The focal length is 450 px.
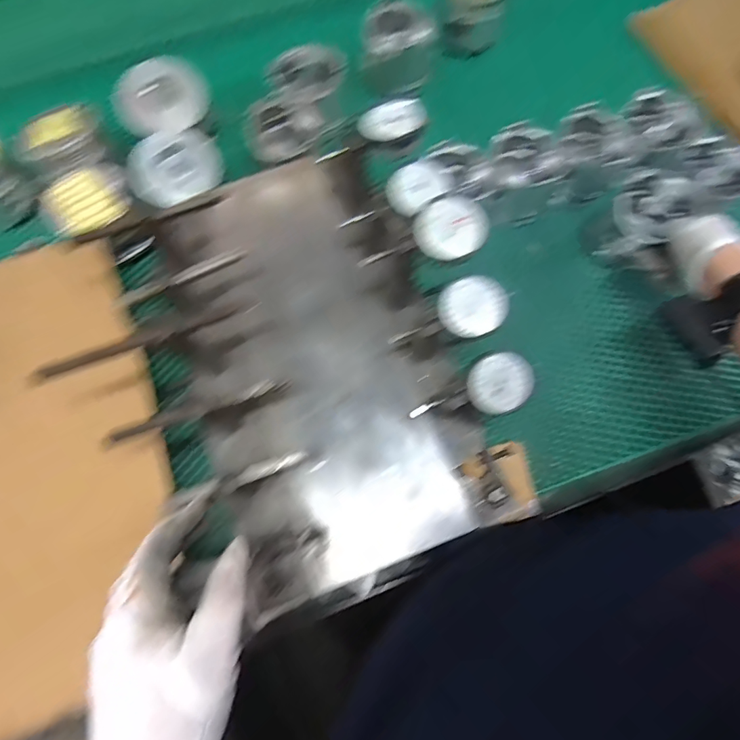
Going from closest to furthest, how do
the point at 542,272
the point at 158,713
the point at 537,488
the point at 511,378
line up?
the point at 158,713
the point at 511,378
the point at 537,488
the point at 542,272

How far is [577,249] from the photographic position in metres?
0.644

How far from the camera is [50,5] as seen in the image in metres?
0.666

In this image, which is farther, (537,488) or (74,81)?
(74,81)

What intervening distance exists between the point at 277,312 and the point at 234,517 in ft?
0.667

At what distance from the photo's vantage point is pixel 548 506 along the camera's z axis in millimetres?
518

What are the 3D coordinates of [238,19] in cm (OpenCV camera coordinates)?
(-21.7, -57.8, 74.8)

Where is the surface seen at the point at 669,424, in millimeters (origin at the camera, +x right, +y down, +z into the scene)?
(368, 67, 558)

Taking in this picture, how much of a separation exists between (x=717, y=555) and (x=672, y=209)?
0.533 m

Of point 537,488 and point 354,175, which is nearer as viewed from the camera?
point 354,175

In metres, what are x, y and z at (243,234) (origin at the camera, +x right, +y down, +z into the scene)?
(-0.132, -0.141, 0.474)

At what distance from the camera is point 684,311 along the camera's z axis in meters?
0.440

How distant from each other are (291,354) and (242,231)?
141 millimetres

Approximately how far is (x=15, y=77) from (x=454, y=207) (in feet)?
2.494

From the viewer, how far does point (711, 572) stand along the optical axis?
19.2 cm

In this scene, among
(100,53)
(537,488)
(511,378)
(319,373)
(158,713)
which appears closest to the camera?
(158,713)

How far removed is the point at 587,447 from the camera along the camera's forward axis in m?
0.555

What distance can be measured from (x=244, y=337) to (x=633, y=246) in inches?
18.55

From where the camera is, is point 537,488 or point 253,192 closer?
point 253,192

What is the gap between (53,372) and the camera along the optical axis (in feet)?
1.197

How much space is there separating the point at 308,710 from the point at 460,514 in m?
0.269

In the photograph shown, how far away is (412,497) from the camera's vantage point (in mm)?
413

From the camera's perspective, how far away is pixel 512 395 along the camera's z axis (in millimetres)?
382
